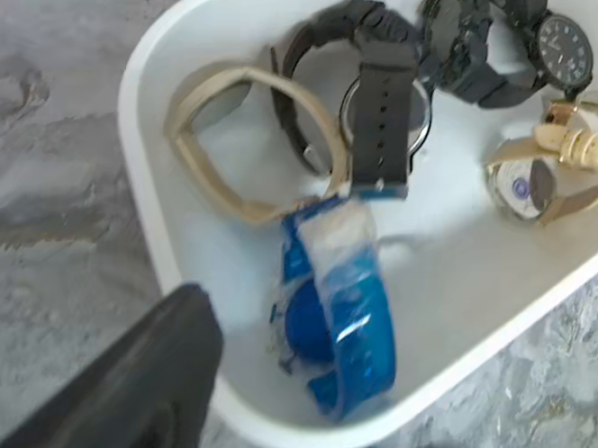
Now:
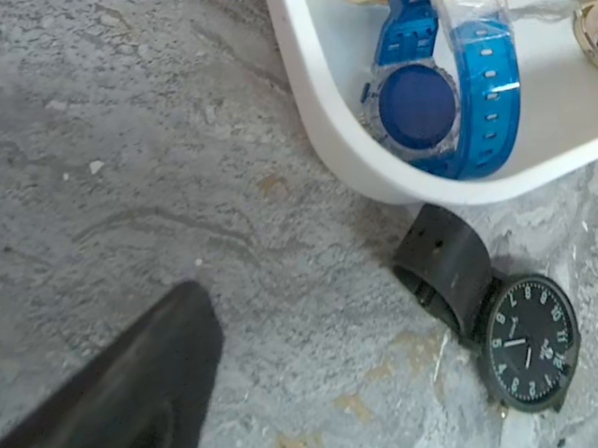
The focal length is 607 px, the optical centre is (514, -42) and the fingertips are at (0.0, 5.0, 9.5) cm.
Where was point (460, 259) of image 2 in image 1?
out of view
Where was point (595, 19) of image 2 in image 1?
[505, 175]
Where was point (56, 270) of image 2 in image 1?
out of view
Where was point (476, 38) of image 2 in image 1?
[345, 283]
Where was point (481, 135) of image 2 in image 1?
[359, 374]
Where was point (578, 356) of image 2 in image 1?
out of view
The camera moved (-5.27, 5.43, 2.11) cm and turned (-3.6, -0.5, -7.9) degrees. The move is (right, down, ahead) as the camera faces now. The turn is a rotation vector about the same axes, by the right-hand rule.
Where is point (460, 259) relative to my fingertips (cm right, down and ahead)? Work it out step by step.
Same point in image 1: out of view, so can't triangulate
Estimated depth: about 19.0 cm
Right of the camera: about -1.7 cm
Down from the camera: about 8.8 cm
From the fingertips = (right, down, depth) - fingertips = (-1.7, 8.8, 19.0) - (0.0, 5.0, 9.5) = (-1.7, 3.8, 9.5) cm
If I closed now, would that point be between the fingertips? no
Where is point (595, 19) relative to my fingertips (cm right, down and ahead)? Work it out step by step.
Same point in image 1: (505, 175)
Lens distortion: small, but non-square pixels can throw off triangulation
Estimated depth: about 29.1 cm
Right of the camera: about 3.9 cm
Down from the camera: about 2.7 cm
From the fingertips = (right, down, depth) - fingertips = (3.9, 2.7, 29.1) - (0.0, 5.0, 9.5) = (3.9, -2.3, 19.6) cm
If I closed now, would that point be between the fingertips? no
